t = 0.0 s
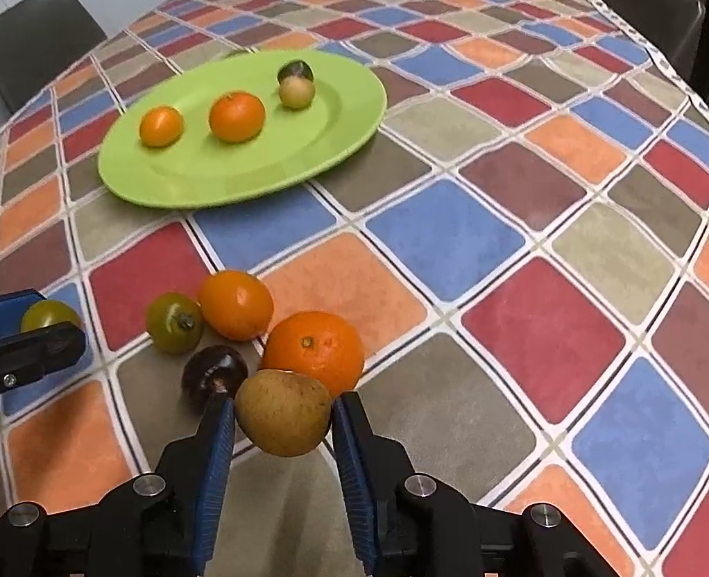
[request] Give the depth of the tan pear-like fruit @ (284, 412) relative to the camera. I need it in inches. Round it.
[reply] 4
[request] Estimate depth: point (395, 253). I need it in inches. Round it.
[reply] 9
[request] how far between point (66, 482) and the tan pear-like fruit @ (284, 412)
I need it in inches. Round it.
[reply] 5
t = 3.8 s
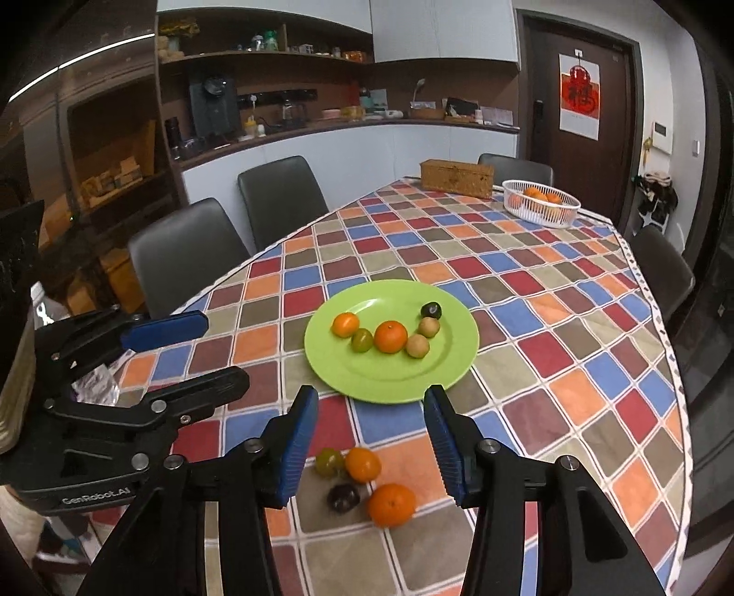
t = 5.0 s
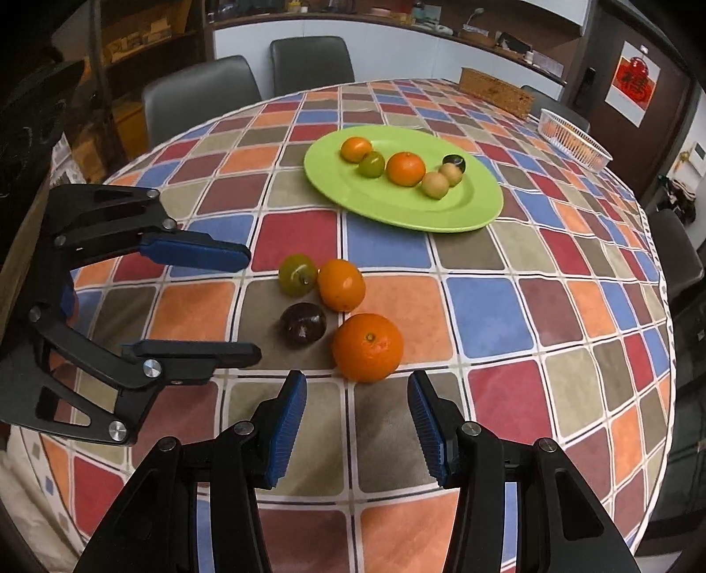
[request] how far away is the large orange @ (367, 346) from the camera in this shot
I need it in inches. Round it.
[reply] 5
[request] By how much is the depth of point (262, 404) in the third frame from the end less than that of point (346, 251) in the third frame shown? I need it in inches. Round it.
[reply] 4
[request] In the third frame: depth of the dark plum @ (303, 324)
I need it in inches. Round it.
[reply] 6
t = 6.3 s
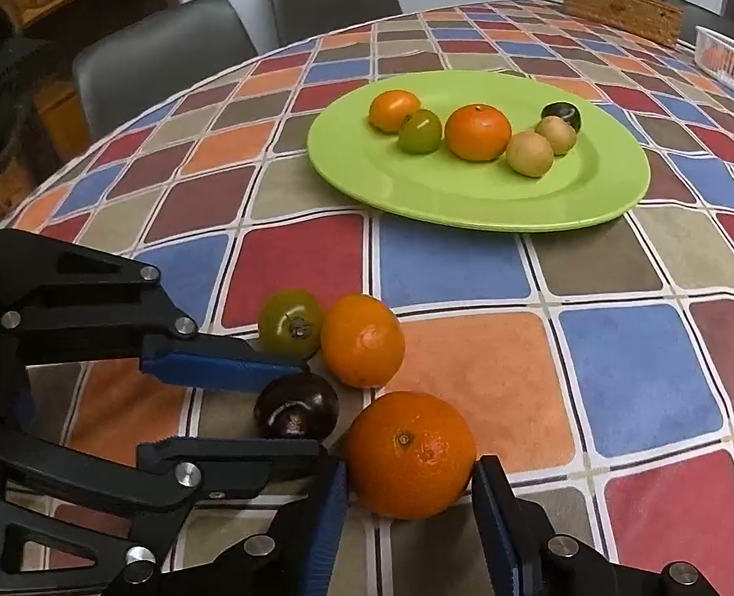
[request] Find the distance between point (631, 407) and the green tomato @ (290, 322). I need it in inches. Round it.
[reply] 5
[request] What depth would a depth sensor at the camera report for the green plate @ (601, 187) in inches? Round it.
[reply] 8
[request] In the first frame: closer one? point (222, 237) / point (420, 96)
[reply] point (222, 237)
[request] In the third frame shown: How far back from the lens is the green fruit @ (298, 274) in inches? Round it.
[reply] 7
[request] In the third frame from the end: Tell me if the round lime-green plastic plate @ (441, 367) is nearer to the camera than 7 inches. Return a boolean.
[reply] False
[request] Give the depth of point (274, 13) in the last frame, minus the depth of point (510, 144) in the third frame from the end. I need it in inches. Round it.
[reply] -23
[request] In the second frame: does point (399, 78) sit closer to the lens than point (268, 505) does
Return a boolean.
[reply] False
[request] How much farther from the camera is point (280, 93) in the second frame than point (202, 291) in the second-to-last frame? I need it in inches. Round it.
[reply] 43
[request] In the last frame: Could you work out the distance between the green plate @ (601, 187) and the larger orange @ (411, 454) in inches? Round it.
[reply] 7
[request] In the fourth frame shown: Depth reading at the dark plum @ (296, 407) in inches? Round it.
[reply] 5
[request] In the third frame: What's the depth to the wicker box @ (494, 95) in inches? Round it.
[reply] 23
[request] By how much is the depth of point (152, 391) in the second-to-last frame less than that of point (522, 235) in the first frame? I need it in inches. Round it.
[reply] 6
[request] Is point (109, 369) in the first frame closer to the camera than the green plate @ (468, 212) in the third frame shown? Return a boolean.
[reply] True
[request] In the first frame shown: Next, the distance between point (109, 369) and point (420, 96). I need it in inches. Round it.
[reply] 12
